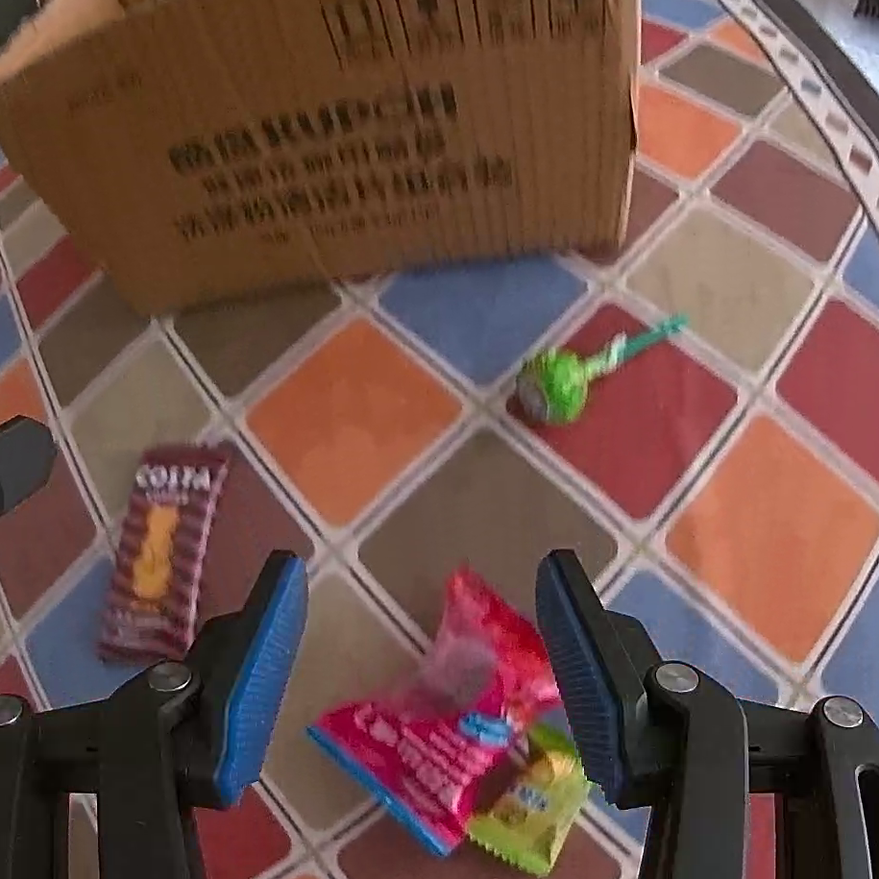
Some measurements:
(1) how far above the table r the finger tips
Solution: 0.065 metres.
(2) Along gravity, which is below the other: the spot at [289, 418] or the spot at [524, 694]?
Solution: The spot at [289, 418].
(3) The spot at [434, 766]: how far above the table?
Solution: 0.025 metres.
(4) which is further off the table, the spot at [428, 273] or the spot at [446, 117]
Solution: The spot at [446, 117].
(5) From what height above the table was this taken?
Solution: 0.194 metres.
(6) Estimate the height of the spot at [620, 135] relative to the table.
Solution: 0.065 metres.
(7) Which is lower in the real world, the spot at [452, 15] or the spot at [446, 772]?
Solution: The spot at [446, 772].
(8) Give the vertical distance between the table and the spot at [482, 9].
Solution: 0.120 metres.
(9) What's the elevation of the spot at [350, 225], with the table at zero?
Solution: 0.038 metres.
